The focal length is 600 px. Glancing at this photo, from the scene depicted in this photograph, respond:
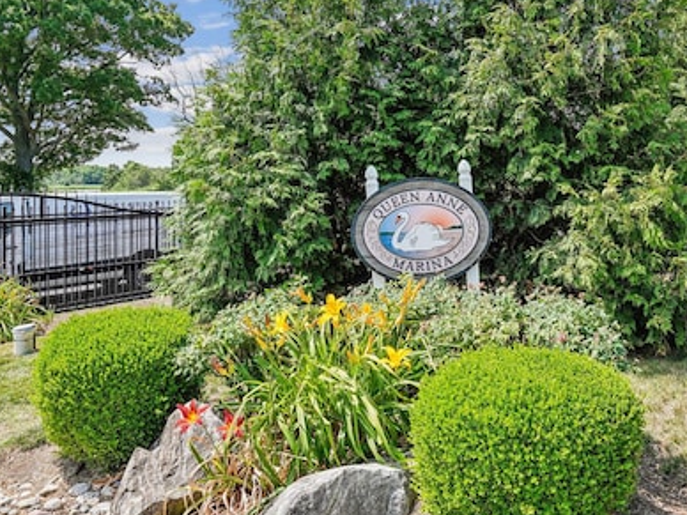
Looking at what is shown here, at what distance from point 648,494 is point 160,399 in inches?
104

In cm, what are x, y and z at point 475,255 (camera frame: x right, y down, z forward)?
(108, -2, 481)

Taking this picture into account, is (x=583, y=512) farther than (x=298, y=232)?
No

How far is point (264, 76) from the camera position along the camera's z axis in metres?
5.56

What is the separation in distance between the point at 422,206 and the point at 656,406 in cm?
230

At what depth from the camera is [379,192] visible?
16.2 feet

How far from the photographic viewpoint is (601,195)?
4.93m

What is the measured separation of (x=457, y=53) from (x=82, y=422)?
4.50 meters

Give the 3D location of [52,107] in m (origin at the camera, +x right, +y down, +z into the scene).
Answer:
(-9.48, -4.95, 20.72)

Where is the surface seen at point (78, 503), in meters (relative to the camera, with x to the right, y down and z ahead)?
(-1.38, 1.30, 3.33)

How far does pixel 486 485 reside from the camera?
7.06ft

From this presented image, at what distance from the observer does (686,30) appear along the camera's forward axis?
7439mm

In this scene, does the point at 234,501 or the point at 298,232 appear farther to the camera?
the point at 298,232

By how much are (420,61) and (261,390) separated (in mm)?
3691

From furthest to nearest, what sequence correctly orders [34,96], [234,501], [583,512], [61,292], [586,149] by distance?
[34,96], [61,292], [586,149], [234,501], [583,512]

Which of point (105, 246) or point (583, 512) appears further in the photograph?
point (105, 246)

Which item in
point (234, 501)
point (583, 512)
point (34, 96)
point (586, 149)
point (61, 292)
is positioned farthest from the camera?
point (34, 96)

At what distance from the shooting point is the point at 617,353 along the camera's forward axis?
3.31m

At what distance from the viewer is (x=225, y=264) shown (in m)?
5.37

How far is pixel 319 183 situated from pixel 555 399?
152 inches

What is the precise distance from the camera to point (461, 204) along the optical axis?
4.84 meters

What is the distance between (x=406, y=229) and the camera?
488 centimetres

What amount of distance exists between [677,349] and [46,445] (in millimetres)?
5232
